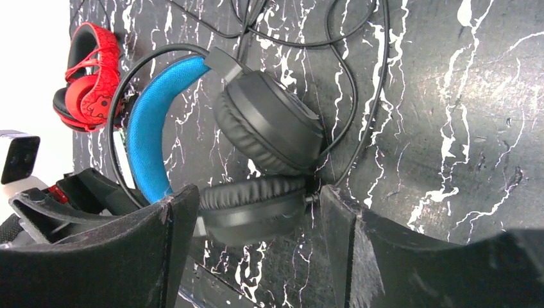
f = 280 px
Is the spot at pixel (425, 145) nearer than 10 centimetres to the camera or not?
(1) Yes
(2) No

2

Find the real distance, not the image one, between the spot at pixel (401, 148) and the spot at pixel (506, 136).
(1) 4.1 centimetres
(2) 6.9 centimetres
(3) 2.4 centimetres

2

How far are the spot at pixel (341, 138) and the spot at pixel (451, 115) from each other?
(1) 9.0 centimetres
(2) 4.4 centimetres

1

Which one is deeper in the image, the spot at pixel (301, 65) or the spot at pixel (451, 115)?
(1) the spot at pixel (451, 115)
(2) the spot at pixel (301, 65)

2

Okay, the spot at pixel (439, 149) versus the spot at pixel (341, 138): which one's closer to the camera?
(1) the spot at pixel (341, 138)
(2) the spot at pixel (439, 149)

2

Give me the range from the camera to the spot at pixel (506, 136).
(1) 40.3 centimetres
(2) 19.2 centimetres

2

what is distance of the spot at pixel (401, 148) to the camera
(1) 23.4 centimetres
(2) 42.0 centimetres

1

